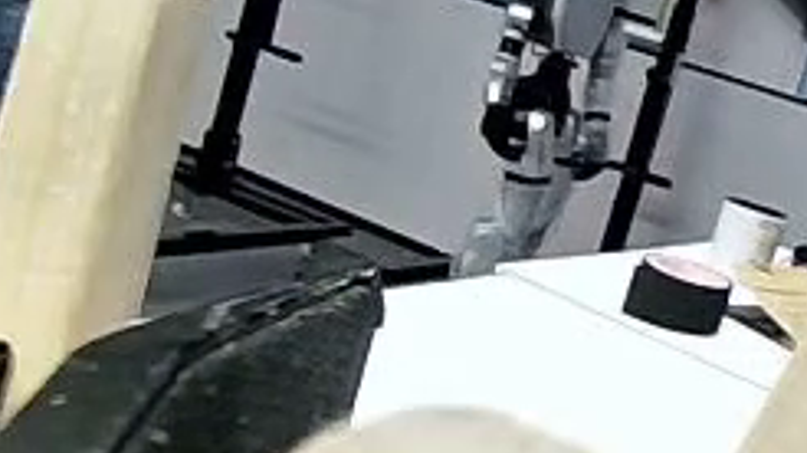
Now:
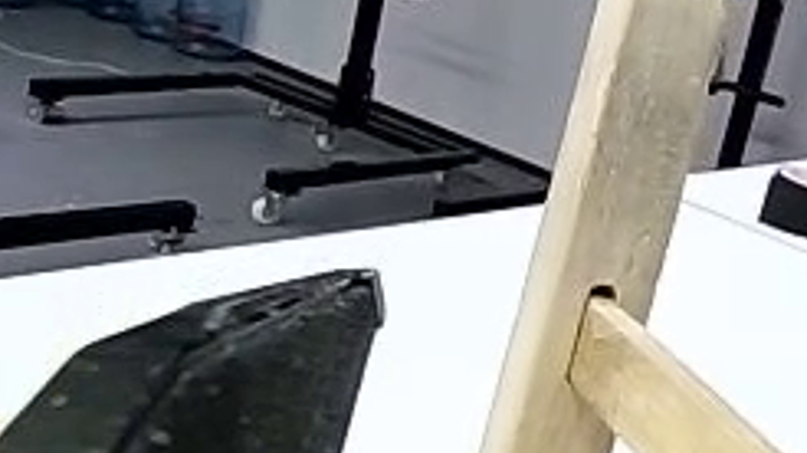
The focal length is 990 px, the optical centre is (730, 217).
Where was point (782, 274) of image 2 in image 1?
[639, 366]
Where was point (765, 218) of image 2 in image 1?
[628, 308]
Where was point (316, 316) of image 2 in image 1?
on the gripper
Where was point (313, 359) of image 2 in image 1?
on the gripper
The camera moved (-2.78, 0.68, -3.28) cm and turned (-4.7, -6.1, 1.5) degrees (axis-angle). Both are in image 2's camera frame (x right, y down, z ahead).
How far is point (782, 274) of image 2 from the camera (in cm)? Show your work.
Same point in image 1: (639, 366)
Lens distortion: small
Without the rotation = (639, 366) rotated by (4.7, 6.1, -1.5) degrees = (748, 284)
Shift in x = 748 - 782 = -34 px
Pixels from centre = 748 - 730 = 18 px
Depth = (focal length * move right - pixels from centre * move ahead) / shift = (990 * (-2.78) - 18 * (-3.28)) / (-34) = (-2752.2 - (-59.04)) / (-34) = -2693.16 / (-34) = 79.2 cm
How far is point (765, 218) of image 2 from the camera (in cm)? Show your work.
Same point in image 1: (628, 308)
Lens distortion: small
Without the rotation = (628, 308) rotated by (4.7, 6.1, -1.5) degrees = (735, 227)
Shift in x = 735 - 765 = -30 px
Pixels from centre = 735 - 730 = 5 px
Depth = (focal length * move right - pixels from centre * move ahead) / shift = (990 * (-2.78) - 5 * (-3.28)) / (-30) = (-2752.2 - (-16.4)) / (-30) = -2735.8 / (-30) = 91.2 cm
